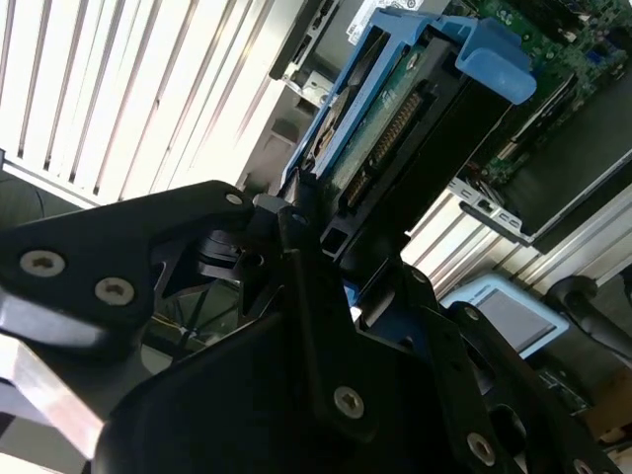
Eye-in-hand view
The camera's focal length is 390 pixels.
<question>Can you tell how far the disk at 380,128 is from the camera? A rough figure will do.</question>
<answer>12 centimetres.</answer>
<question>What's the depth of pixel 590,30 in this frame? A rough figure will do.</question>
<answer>45 centimetres.</answer>
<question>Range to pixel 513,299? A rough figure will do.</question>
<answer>66 centimetres.</answer>
